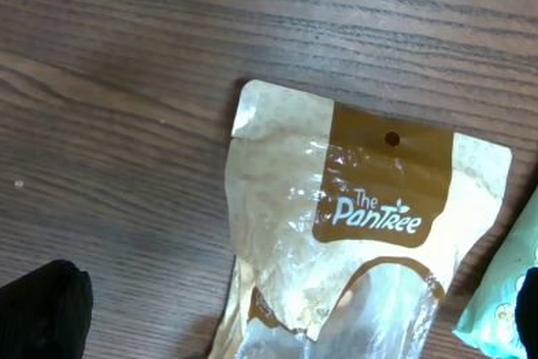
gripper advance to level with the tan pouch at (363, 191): 102mm
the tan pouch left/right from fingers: 30mm to the right
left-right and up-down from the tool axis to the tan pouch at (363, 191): 30mm to the right, then 44mm down
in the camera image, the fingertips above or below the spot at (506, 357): above
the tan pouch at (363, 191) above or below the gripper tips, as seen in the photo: above
